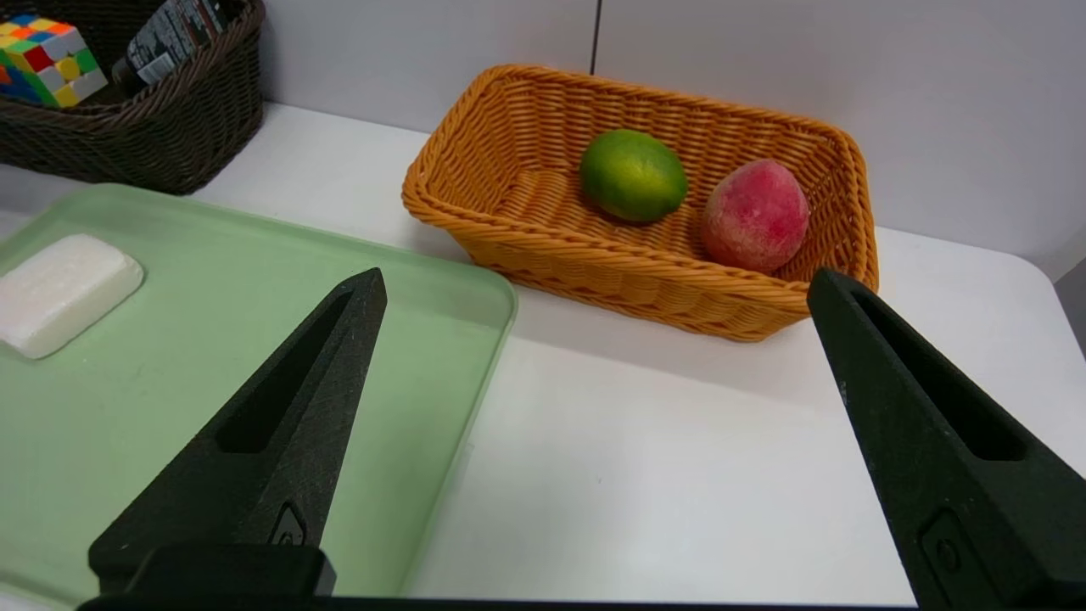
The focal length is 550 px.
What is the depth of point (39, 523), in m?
0.289
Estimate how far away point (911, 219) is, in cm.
46.2
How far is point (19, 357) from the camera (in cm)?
35.0
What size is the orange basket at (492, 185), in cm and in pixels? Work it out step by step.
Physical size ≈ 29.2 cm
Edges: (415, 159), (875, 249)
Size in pixels = √((875 − 415)² + (249 − 159)²) = 469 px
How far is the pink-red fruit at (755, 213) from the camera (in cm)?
36.3
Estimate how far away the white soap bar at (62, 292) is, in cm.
38.1
